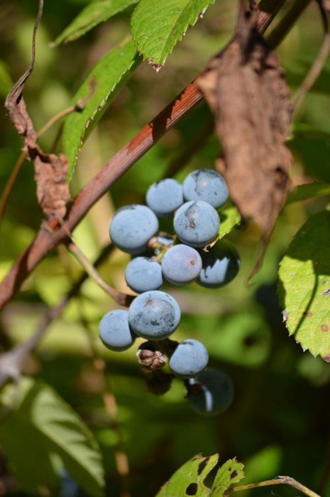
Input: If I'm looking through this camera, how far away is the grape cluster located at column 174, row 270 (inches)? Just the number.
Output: 8.3
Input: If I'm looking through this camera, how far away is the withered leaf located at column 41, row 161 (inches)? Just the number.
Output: 9.1
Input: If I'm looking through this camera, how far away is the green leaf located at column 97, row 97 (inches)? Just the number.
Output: 9.1
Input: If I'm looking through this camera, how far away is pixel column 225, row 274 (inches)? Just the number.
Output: 8.6
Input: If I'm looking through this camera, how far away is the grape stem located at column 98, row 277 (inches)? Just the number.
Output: 9.1
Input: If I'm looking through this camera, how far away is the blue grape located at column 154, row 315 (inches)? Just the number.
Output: 8.2
